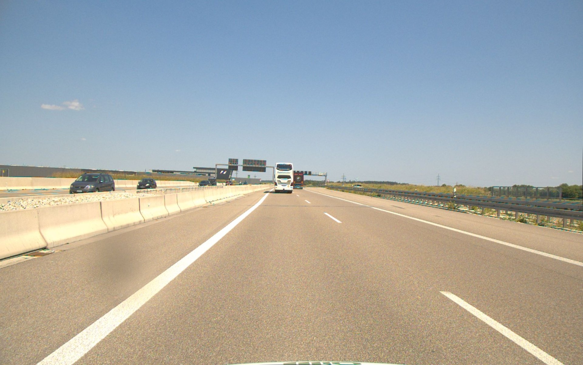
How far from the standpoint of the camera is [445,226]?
713 inches

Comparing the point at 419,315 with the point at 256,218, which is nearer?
the point at 419,315

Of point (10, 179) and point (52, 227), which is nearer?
point (52, 227)

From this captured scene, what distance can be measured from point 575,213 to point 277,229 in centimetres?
1104

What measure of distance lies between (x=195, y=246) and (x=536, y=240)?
31.3 ft

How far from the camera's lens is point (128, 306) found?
20.0 ft

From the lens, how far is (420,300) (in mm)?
6540

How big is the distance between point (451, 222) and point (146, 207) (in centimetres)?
1232

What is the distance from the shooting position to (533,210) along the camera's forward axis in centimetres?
2114

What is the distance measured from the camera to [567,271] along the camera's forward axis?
8.97m

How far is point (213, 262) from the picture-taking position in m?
9.42

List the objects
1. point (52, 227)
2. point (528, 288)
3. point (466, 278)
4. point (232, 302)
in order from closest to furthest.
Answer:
point (232, 302) < point (528, 288) < point (466, 278) < point (52, 227)

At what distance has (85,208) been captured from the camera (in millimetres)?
13045

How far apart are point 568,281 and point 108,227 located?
1167 cm

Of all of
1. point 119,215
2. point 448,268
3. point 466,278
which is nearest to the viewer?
point 466,278

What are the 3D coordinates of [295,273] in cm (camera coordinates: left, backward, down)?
(2, -839, 154)

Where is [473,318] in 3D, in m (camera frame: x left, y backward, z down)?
(-2.06, -5.70, 1.53)

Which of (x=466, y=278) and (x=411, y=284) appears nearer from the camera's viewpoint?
(x=411, y=284)

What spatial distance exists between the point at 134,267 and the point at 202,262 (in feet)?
4.04

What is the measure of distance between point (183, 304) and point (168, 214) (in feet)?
50.1

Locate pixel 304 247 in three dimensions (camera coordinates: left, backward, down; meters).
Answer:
(-0.19, -11.69, 1.54)

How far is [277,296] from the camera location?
6656 millimetres

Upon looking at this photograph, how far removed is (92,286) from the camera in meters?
7.14
